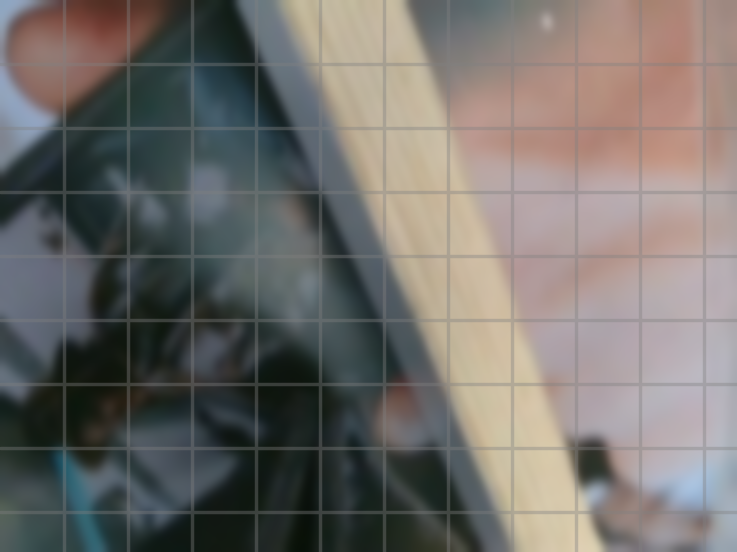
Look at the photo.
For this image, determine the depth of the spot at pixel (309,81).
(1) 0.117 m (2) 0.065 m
1
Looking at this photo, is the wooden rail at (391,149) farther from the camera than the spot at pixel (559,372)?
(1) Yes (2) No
2
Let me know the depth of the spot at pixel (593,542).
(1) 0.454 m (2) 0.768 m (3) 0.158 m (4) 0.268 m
3
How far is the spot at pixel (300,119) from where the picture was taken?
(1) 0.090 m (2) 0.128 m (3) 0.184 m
2
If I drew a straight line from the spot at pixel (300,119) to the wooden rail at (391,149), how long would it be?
0.015 m
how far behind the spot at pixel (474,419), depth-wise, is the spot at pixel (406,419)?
0.022 m
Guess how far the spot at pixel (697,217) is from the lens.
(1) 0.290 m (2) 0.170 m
2
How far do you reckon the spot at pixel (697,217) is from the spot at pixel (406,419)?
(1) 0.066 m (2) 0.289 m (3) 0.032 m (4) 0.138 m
1
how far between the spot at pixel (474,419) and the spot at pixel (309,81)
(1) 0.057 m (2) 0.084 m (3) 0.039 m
1
